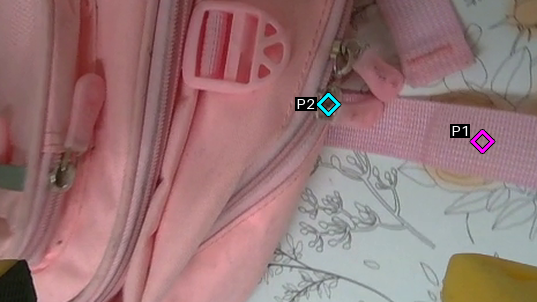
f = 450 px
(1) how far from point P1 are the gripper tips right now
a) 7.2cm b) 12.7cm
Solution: b) 12.7cm
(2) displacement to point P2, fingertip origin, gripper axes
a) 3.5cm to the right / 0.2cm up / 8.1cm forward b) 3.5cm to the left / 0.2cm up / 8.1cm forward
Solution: a) 3.5cm to the right / 0.2cm up / 8.1cm forward
